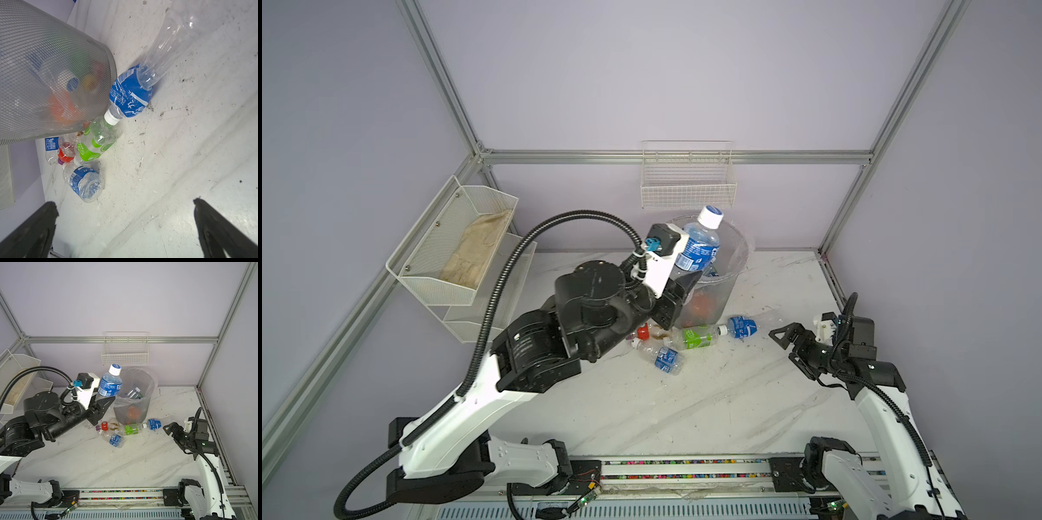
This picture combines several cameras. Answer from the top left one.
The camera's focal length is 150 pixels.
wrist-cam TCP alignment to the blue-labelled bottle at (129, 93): 0.5 inches right, 1.0 inches up
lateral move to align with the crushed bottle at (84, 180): 3.4 inches left
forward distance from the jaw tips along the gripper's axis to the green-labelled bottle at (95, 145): 7.3 inches
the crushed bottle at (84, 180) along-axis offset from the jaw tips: 7.3 inches
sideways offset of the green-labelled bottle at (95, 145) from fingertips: 2.1 inches left
